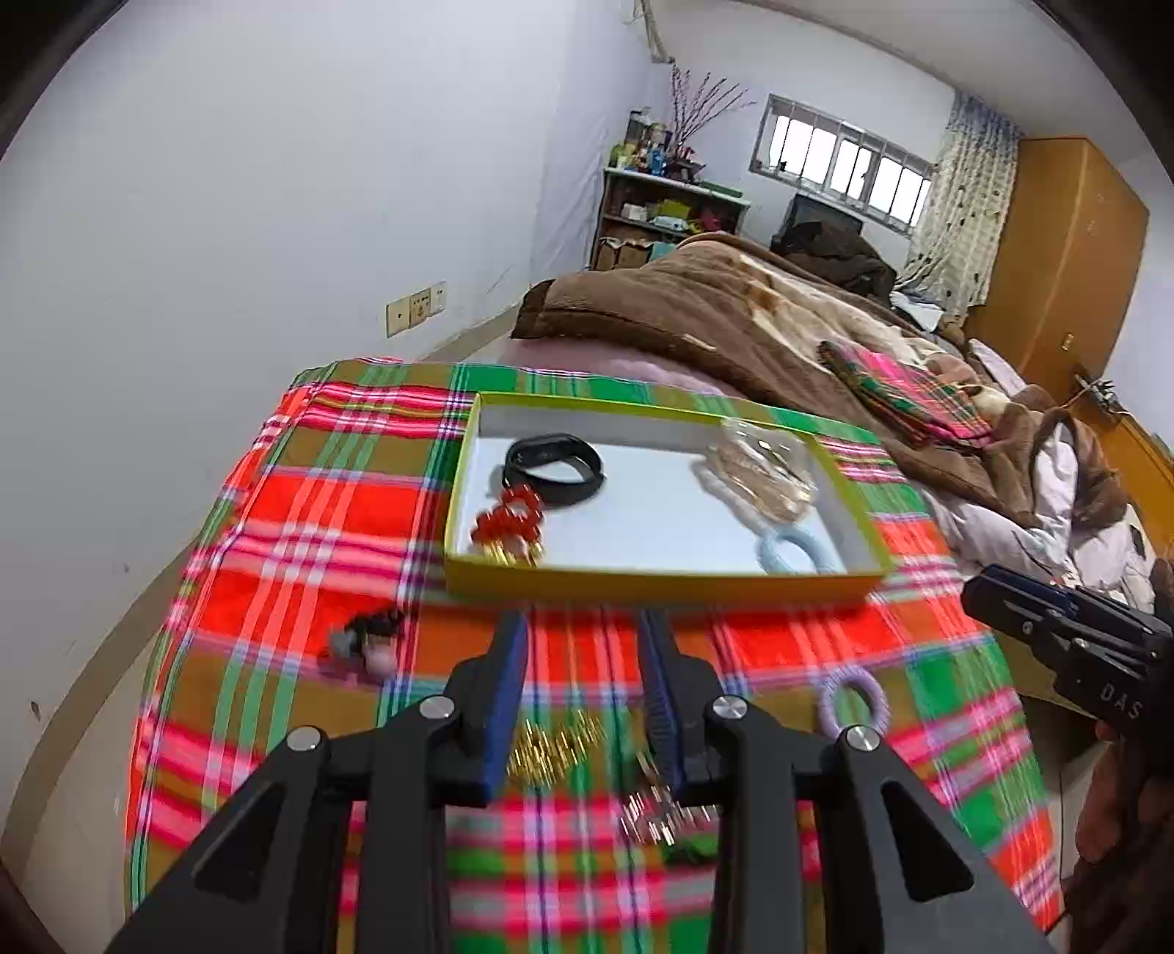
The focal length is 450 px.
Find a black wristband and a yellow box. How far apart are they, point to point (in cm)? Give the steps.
Black wristband: pixel (532, 452), depth ≈ 29.6 cm
Yellow box: pixel (654, 498), depth ≈ 30.2 cm
Offset across the image ≈ 8.7 cm
Depth offset = 30.2 − 29.6 = 0.6 cm
Straight-line distance = √(offset across the image² + depth offset²) = √(8.7² + 0.6²) = 8.7 cm
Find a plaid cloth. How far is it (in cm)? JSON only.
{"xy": [323, 525], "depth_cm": 23.6}
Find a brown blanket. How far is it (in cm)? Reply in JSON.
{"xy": [719, 306], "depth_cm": 62.2}
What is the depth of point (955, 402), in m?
0.713
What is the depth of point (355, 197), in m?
0.713
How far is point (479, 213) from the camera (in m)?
1.152
